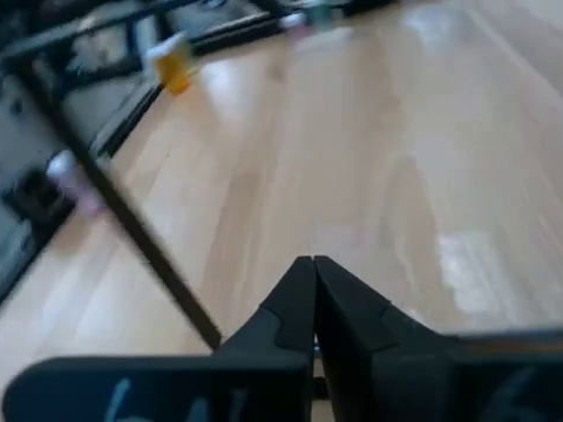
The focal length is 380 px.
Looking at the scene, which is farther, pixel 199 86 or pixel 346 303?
pixel 199 86

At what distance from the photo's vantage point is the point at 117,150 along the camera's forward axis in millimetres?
507

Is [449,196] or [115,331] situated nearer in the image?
[449,196]

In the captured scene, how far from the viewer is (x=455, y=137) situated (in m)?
0.230

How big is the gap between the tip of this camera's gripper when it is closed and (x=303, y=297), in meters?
0.031

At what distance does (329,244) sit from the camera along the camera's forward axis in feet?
0.658

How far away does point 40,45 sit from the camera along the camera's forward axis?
97mm

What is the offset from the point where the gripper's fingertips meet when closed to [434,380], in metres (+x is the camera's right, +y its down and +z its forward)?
(0.008, 0.002, -0.062)

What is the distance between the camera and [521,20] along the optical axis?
41.5cm

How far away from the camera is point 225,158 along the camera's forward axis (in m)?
0.386

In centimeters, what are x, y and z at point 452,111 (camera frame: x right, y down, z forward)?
(11.3, -6.6, 25.2)

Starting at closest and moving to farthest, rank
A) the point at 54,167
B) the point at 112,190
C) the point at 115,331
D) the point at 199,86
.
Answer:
the point at 112,190
the point at 115,331
the point at 54,167
the point at 199,86

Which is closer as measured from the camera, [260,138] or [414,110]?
[414,110]

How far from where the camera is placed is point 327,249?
0.198m

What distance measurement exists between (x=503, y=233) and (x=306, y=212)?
101 mm

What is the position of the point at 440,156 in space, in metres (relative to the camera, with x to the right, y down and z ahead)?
(0.092, -0.032, 0.221)

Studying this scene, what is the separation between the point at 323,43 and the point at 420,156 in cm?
27.2

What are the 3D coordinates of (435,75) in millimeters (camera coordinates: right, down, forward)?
(121, -106, 298)

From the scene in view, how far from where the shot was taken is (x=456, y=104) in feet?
0.843

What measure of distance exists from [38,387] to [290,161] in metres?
0.242

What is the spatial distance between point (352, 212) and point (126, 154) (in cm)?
35.6

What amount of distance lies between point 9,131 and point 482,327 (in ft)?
10.261

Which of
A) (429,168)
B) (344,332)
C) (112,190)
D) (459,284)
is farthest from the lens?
(429,168)

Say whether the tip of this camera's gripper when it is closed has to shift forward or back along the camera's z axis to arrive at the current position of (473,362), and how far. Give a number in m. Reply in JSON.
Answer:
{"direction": "back", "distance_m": 0.070}

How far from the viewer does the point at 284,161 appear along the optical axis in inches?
10.76

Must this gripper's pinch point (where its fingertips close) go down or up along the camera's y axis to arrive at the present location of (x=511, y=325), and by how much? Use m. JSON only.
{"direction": "down", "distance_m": 0.023}

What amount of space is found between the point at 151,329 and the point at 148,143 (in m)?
0.289
